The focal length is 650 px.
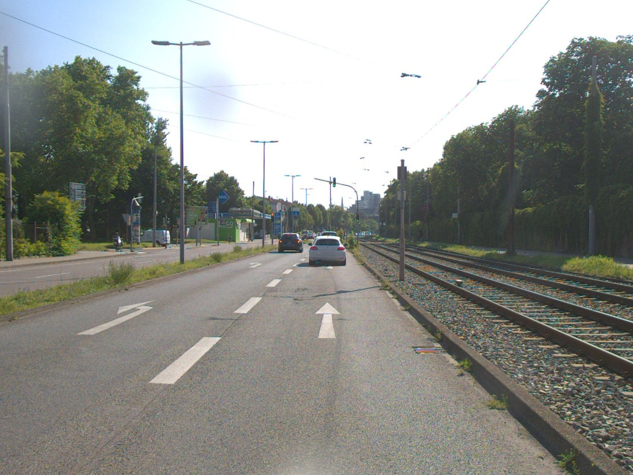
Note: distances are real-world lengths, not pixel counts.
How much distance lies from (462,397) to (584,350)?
2.66 meters

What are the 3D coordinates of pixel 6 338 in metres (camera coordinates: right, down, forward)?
(-4.40, 1.37, 9.44)

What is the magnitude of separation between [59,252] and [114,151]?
33186 millimetres

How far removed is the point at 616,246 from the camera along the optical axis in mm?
33632

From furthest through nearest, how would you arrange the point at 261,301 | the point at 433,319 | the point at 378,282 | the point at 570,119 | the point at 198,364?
the point at 570,119
the point at 378,282
the point at 261,301
the point at 433,319
the point at 198,364

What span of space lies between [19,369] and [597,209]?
33201 millimetres

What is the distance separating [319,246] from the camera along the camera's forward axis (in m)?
30.7

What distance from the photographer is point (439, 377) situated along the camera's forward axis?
23.2 ft

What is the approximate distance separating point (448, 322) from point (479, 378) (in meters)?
3.54

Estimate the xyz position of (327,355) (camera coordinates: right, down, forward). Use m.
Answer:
(0.14, 1.44, 8.41)

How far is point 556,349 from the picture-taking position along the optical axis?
27.1 feet

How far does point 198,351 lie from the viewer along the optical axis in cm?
864

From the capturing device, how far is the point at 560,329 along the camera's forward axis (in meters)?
10.3

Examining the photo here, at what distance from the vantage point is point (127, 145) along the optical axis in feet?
249

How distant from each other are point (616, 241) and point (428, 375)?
2993 centimetres

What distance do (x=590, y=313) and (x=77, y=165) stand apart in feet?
218

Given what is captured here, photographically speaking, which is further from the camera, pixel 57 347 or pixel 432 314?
pixel 432 314

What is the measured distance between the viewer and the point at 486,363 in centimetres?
727

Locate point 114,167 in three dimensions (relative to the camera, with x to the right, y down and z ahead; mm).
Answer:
(-22874, -7540, 74810)

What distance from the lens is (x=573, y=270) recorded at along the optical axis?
24198 mm

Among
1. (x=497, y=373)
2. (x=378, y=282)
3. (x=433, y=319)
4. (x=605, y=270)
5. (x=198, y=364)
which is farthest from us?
(x=605, y=270)

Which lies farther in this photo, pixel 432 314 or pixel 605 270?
pixel 605 270

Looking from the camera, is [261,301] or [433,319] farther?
[261,301]
